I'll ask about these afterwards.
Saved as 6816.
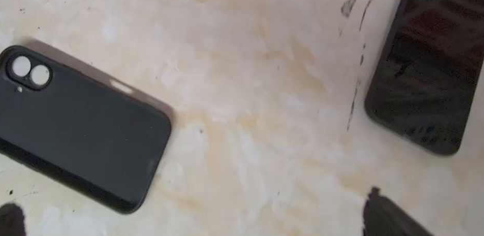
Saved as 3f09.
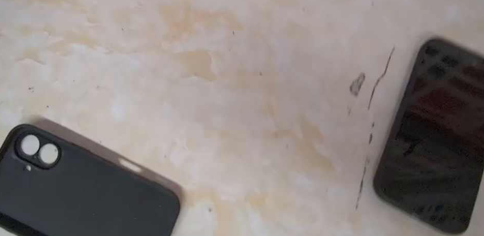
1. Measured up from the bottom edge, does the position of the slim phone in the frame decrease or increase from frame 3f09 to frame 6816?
Increase.
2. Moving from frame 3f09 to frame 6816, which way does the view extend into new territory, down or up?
Down.
